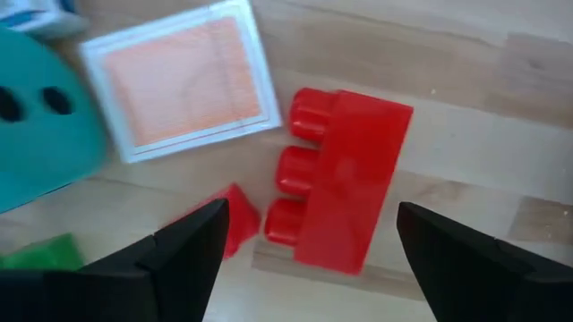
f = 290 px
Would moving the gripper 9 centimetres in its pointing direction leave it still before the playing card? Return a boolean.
false
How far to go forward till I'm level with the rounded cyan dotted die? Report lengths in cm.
3.3 centimetres
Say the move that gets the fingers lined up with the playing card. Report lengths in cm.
left by 6.5 centimetres, then up by 4.2 centimetres
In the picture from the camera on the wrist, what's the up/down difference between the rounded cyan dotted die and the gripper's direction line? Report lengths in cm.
up by 2.5 centimetres
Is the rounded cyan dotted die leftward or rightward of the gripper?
left
